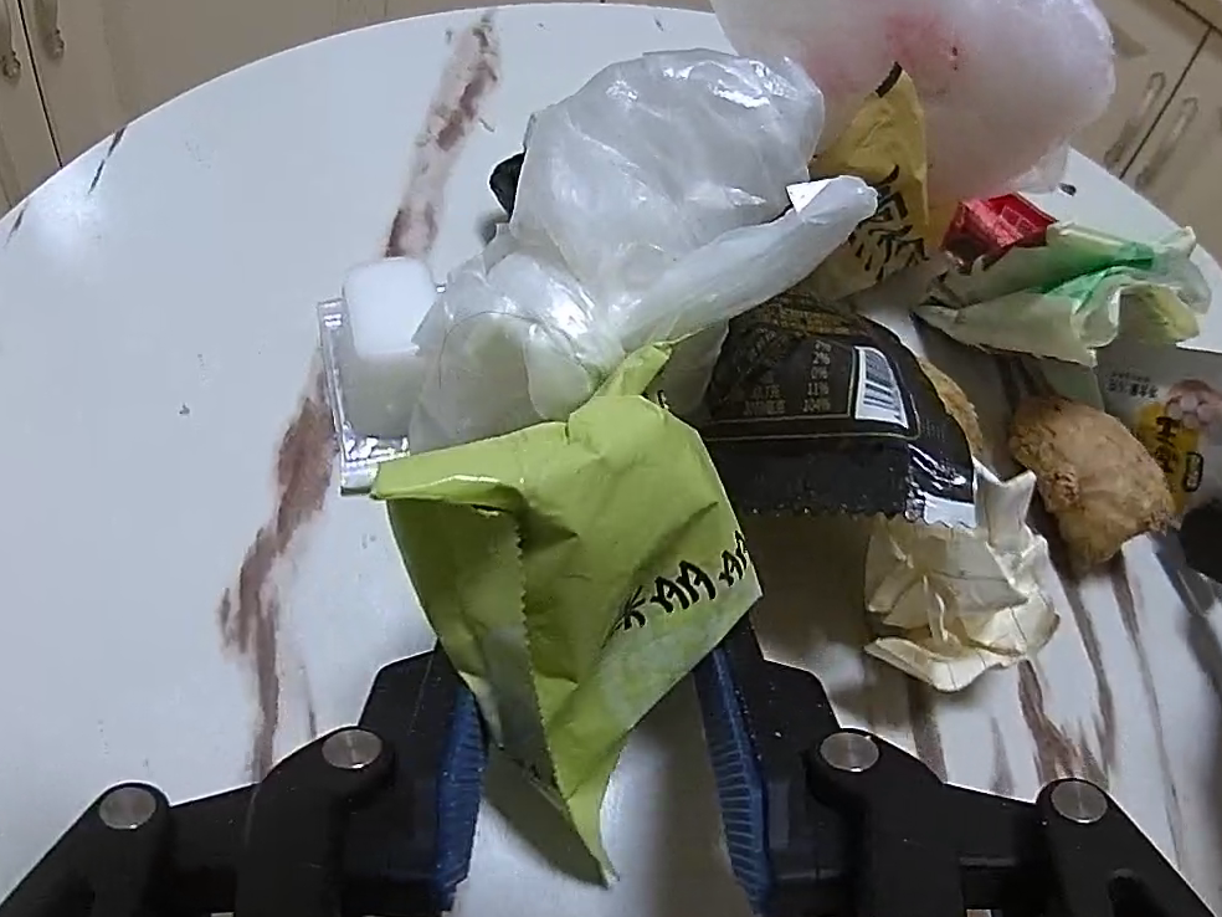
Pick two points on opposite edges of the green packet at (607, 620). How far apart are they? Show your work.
Physical span ≈ 4.1 cm
Opposite edges: (467, 682), (749, 559)
Apparent span = sqrt((749 - 467)^2 + (682 - 559)^2) = 308 px
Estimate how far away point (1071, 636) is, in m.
0.169
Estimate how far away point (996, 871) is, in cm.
6.5
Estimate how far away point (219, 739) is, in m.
0.132
